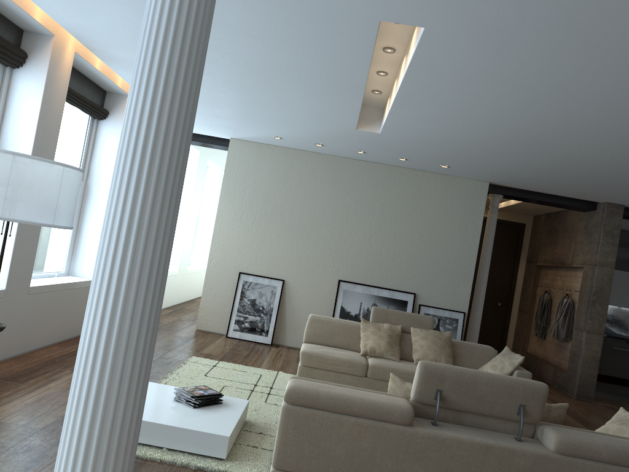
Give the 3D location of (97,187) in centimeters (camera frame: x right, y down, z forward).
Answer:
(-268, -60, 673)

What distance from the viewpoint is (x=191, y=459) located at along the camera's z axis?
3.53 m

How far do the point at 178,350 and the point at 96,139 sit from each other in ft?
9.16

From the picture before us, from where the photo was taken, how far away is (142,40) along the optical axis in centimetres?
128

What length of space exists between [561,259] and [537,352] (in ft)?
6.10

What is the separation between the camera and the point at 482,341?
36.7 ft

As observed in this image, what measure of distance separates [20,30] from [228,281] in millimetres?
4478

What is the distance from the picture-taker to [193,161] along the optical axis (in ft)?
34.4

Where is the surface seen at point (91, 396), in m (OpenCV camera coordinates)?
(-0.50, 0.36, 1.23)

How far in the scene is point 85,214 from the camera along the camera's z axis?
6.72 m

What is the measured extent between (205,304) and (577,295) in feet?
19.6

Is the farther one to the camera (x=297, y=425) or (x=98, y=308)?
(x=297, y=425)

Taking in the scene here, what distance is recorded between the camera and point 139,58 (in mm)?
1281

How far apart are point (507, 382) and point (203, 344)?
4.90m

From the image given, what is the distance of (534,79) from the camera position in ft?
13.0

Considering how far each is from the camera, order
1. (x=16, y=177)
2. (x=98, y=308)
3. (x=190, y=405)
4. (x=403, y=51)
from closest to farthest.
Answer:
(x=98, y=308)
(x=16, y=177)
(x=190, y=405)
(x=403, y=51)

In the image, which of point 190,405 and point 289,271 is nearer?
point 190,405

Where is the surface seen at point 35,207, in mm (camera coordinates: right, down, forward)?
(-1521, -156, 2974)

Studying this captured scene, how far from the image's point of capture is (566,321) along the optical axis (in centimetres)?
884

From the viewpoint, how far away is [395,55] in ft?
15.6

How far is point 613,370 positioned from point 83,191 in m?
9.78

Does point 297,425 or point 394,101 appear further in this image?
point 394,101

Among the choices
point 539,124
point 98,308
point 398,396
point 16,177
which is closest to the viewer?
point 98,308
